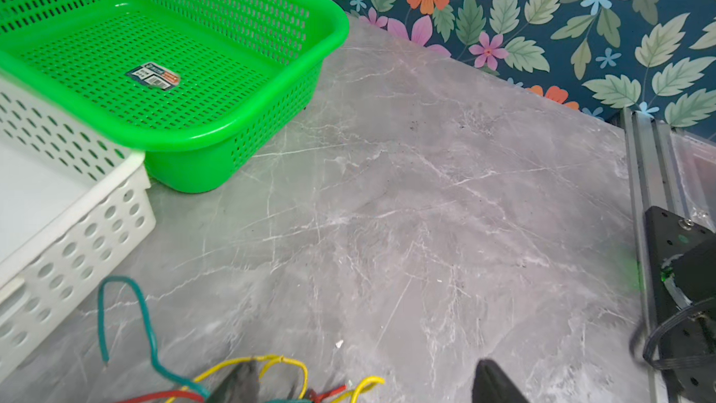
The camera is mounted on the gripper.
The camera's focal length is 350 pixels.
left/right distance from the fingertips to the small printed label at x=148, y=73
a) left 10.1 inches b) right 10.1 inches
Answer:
a
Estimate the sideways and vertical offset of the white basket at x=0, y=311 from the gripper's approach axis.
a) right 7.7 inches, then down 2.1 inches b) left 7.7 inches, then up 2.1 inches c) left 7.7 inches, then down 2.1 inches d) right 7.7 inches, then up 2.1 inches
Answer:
c
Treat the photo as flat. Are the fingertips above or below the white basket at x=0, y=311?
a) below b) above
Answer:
a
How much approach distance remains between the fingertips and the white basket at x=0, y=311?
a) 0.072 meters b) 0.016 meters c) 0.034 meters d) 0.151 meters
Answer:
a
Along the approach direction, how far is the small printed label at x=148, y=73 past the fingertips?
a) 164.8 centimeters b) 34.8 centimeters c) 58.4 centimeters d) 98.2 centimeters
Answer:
b
